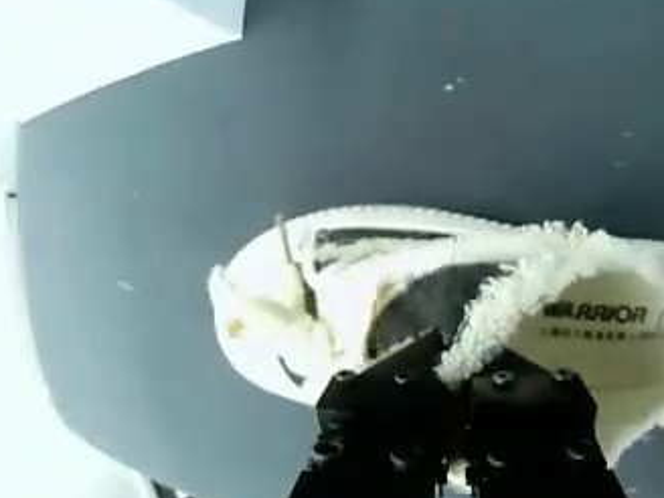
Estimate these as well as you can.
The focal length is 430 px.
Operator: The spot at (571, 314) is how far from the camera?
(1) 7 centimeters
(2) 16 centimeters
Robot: (2) 16 centimeters
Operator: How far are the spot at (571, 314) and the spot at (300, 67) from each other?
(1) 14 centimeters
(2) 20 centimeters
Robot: (2) 20 centimeters
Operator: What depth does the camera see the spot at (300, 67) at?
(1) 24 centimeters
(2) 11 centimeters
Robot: (1) 24 centimeters
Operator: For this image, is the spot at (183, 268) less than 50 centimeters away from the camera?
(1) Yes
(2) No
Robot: (1) Yes
